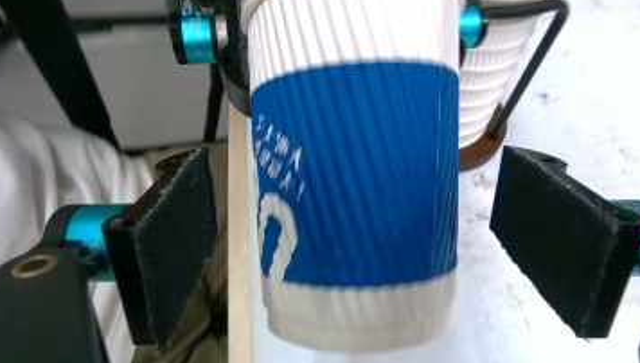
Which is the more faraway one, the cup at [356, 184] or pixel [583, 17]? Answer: Pixel [583, 17]
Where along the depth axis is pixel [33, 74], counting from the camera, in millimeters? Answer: About 1210 millimeters
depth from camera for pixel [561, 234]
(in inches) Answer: About 3.3 inches
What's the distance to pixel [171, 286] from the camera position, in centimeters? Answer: About 8.2 centimeters
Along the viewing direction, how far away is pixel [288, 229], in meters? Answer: About 0.099 meters
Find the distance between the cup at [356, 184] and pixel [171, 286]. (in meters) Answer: About 0.047 meters
